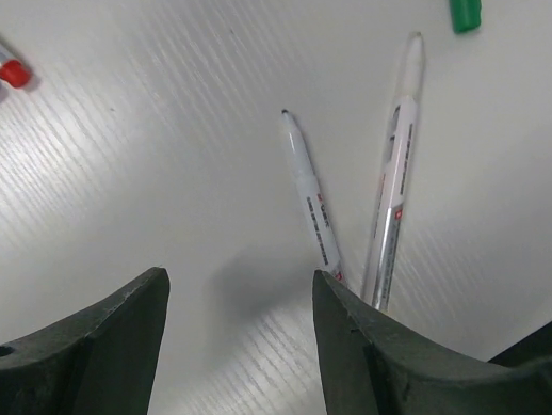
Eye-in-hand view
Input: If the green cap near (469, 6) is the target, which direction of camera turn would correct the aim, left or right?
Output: right
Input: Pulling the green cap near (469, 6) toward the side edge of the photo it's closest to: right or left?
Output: right
